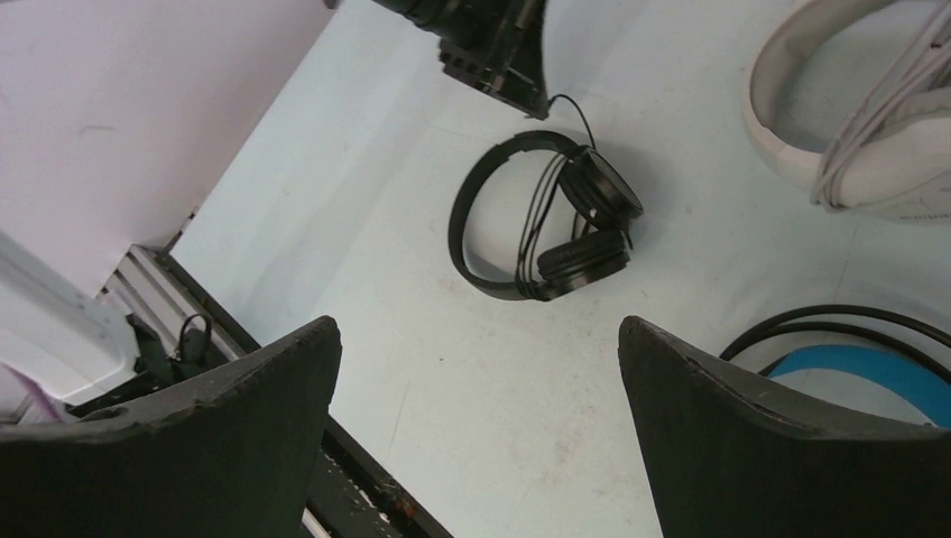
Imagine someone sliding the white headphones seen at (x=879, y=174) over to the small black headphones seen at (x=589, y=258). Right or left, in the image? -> left
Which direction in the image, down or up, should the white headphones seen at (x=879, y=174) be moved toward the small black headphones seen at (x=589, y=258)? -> down
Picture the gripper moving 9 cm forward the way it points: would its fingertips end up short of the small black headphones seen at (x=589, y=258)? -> yes
